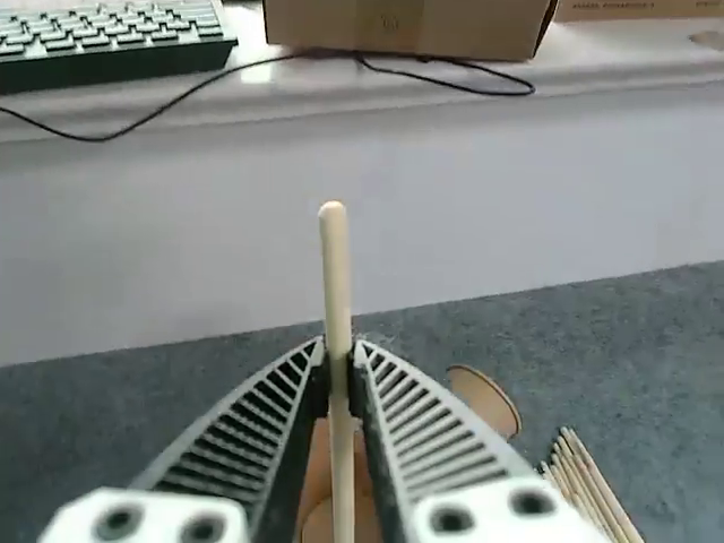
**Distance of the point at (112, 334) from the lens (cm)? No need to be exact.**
Somewhere near 49 cm.

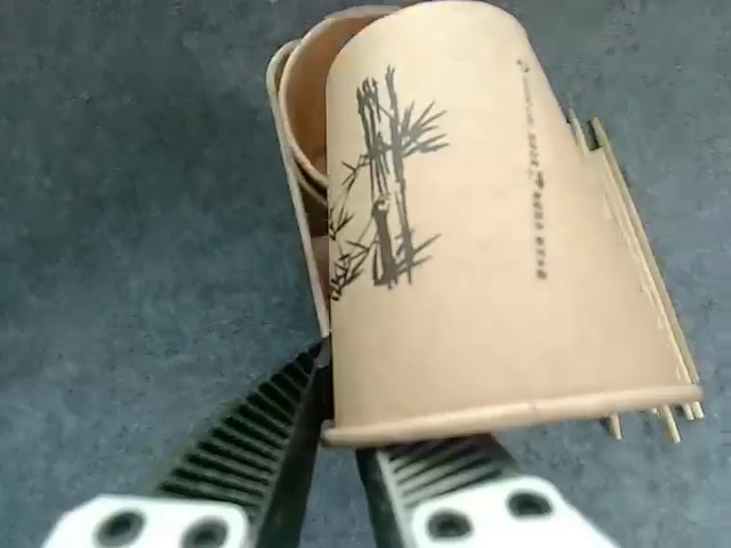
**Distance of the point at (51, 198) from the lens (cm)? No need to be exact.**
Somewhere near 34 cm.

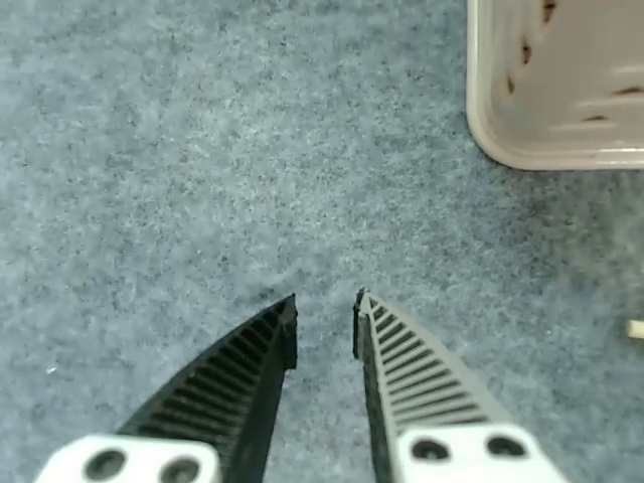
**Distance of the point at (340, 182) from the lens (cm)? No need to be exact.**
Somewhere near 14 cm.

